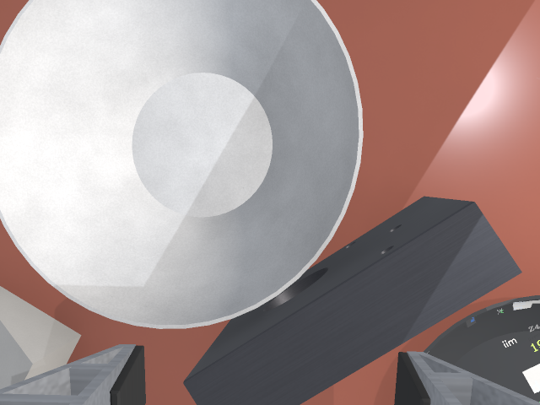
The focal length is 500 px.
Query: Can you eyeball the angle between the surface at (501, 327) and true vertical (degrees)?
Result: 53°
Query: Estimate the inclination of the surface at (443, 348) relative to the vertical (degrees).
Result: 46°
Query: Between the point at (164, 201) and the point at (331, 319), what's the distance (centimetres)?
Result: 12.7 cm
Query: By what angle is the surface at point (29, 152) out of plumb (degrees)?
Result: 32°
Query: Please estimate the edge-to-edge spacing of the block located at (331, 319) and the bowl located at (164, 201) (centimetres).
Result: 0.5 cm
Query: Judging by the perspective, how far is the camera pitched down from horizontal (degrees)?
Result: 83°
